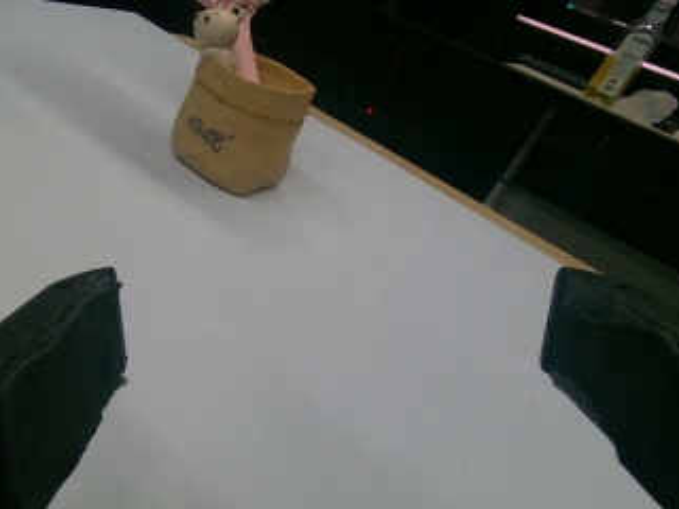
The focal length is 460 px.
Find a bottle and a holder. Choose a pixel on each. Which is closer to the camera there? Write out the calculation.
Bottle: at (618, 58), depth ≈ 106.5 cm
Holder: at (240, 124), depth ≈ 28.8 cm
Compare the depths: 28.8 < 106.5
Answer: holder
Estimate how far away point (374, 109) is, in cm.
188.5
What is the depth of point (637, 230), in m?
1.466
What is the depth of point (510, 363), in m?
0.262
